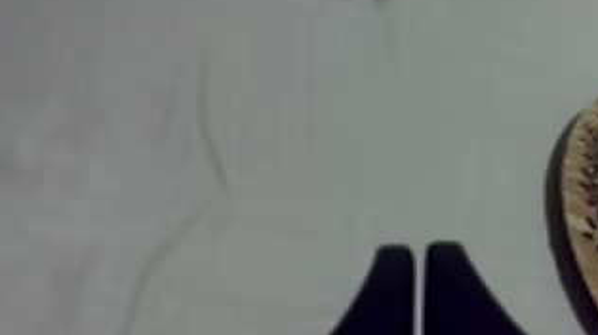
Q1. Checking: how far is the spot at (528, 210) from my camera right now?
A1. 37.7 centimetres

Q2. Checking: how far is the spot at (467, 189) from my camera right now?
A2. 38.2 centimetres

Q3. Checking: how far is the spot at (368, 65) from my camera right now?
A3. 43.6 centimetres

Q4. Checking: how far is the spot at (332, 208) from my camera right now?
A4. 36.0 centimetres

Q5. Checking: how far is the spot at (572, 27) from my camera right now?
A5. 51.1 centimetres

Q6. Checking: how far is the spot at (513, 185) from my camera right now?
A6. 38.8 centimetres

